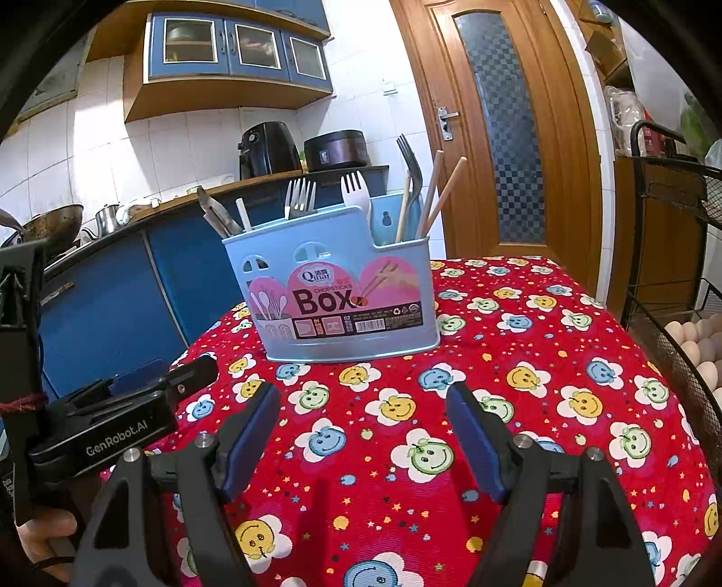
Which sits further from the lens, the spot at (203, 207) or the spot at (148, 357)?
the spot at (148, 357)
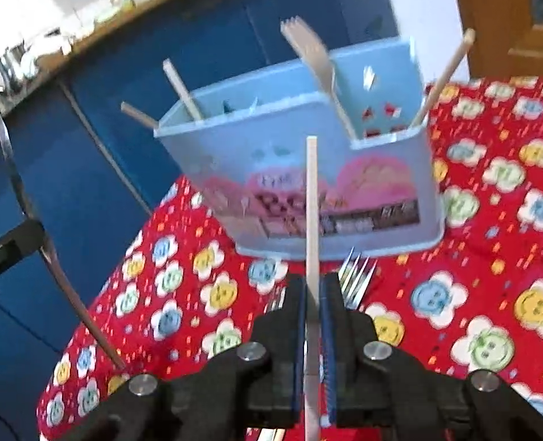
Which sits further from the lens, the spot at (177, 58) or the spot at (495, 315)?
the spot at (177, 58)
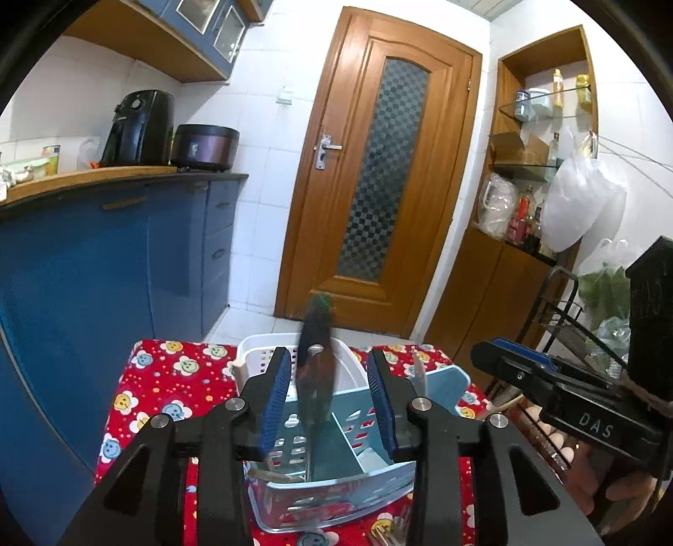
Which sits further from the lens, the spot at (341, 157) or the spot at (153, 333)?
the spot at (341, 157)
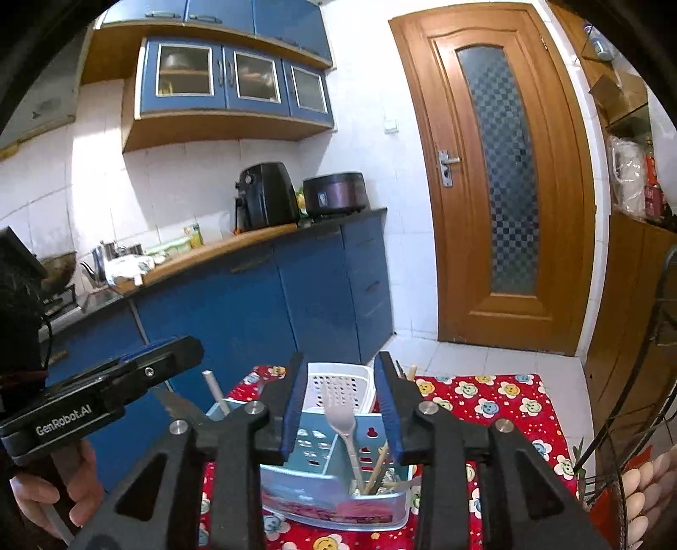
Which sits further from the lens, the spot at (274, 419) or the spot at (543, 256)?
the spot at (543, 256)
